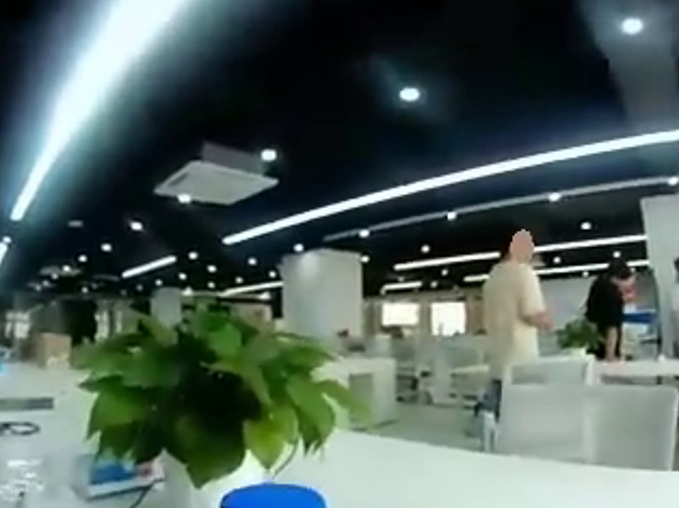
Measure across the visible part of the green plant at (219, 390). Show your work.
Actual span ≈ 20.2 cm
Endpoints: (207, 309), (231, 469)
Span in pixels = sqrt((231 - 207)^2 + (469 - 309)^2) = 162 px
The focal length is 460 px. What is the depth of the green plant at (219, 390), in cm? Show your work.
Distance from the camera = focal length * actual span / span in pixels = 460 * 20.2 / 162 = 57.4 cm
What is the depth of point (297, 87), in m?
2.881
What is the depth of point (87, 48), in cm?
224.0
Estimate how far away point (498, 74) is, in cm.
252.7
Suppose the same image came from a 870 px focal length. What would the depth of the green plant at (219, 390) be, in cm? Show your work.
Distance from the camera = focal length * actual span / span in pixels = 870 * 20.2 / 162 = 108.5 cm
